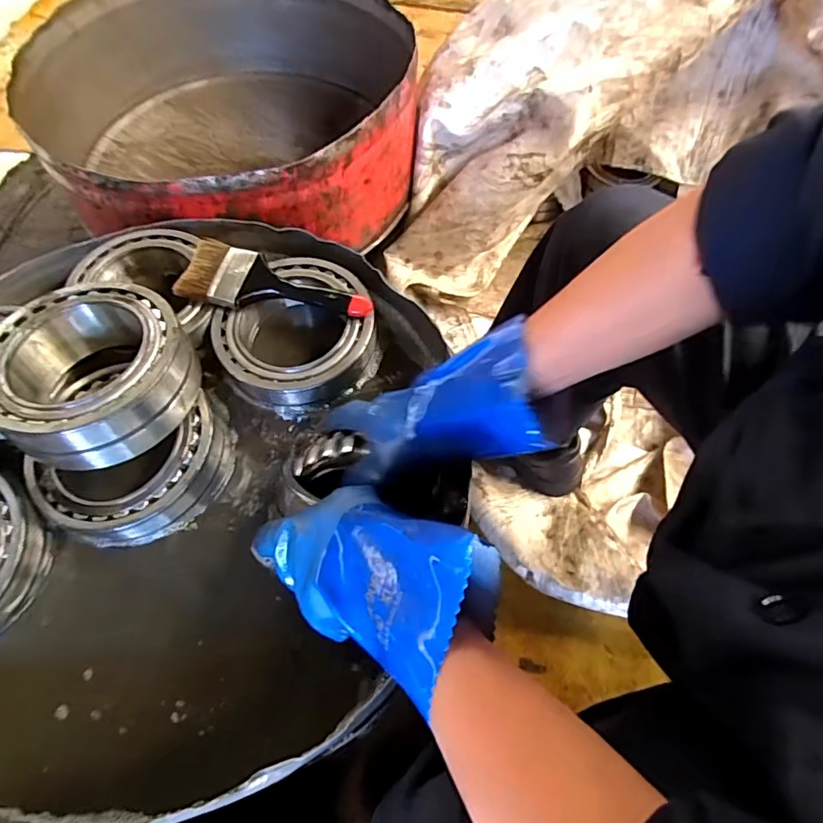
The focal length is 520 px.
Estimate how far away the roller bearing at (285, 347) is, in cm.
55.5
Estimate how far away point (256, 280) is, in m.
0.534
